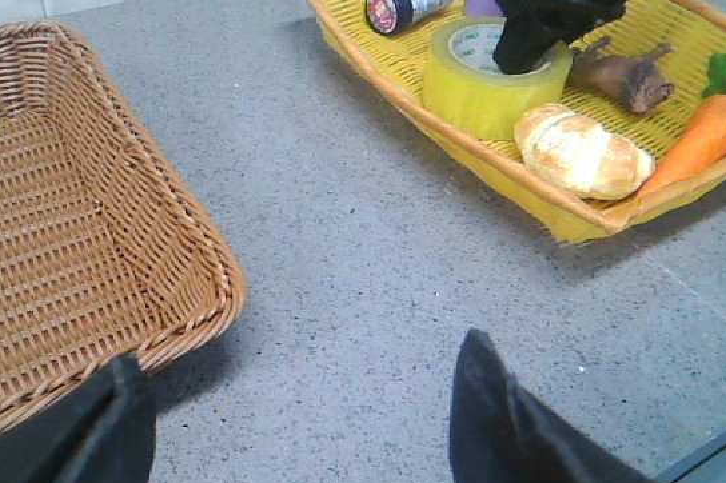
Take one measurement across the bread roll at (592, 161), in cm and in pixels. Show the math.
Actual span ≈ 9.0 cm
Edges: (519, 121), (637, 187)
Apparent span = √((637 − 519)² + (187 − 121)²) = 135 px
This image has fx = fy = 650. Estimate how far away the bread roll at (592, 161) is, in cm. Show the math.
Depth = focal length × actual span / apparent span = 650 × 9.0 / 135 = 43.3 cm
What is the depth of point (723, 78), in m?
0.52
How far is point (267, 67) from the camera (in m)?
0.60
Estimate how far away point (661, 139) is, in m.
0.52
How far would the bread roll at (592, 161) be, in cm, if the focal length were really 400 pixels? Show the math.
Depth = focal length × actual span / apparent span = 400 × 9.0 / 135 = 26.7 cm
